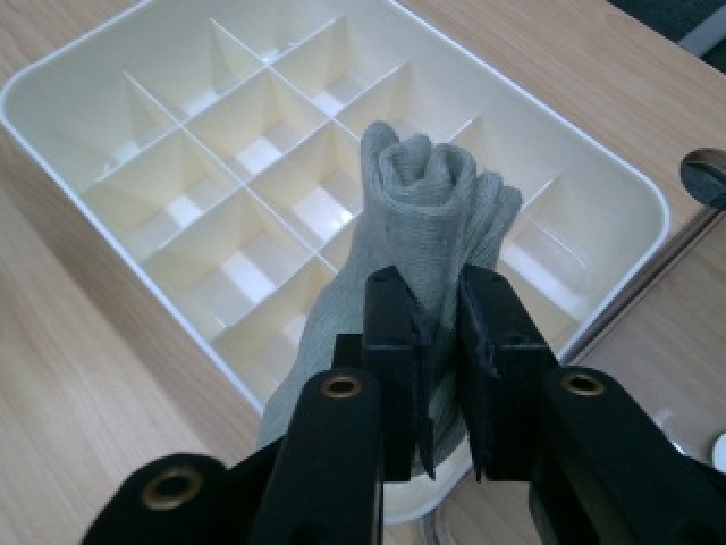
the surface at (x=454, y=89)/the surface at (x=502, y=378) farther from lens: the surface at (x=454, y=89)
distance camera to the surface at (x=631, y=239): 24.4 cm
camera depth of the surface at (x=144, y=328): 28.9 cm
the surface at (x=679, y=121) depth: 32.5 cm
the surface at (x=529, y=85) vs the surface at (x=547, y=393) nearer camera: the surface at (x=547, y=393)
